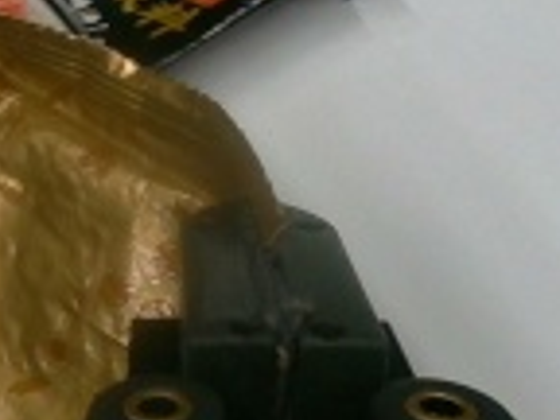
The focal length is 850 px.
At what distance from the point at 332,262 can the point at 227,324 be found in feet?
0.062

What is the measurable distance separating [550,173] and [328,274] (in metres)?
0.199

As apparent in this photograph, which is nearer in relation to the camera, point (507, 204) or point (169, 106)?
point (169, 106)

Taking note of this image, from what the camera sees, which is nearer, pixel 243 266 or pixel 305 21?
pixel 243 266

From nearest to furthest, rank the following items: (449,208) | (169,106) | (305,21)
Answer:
(169,106) → (449,208) → (305,21)

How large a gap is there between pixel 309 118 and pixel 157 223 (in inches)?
6.17

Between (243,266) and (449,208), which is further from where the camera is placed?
(449,208)

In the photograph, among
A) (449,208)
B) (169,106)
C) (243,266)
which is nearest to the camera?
(243,266)

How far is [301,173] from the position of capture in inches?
10.60

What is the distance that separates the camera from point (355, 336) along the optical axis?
0.081 m

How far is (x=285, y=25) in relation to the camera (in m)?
0.298

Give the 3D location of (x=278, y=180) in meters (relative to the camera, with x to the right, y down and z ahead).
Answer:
(-0.002, -0.009, 0.267)

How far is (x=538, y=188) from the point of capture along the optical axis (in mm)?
272

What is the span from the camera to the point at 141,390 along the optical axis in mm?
74

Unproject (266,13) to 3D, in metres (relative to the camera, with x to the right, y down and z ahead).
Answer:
(-0.006, -0.068, 0.300)

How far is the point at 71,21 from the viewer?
0.264m

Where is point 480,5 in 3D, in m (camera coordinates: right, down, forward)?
(0.068, -0.071, 0.307)

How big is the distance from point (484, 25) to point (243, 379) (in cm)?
24.8

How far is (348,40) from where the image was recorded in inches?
11.64

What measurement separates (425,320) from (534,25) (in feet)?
0.391

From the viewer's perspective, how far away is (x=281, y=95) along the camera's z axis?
28.3cm

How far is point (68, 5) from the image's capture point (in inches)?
10.51

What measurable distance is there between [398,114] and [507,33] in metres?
0.052
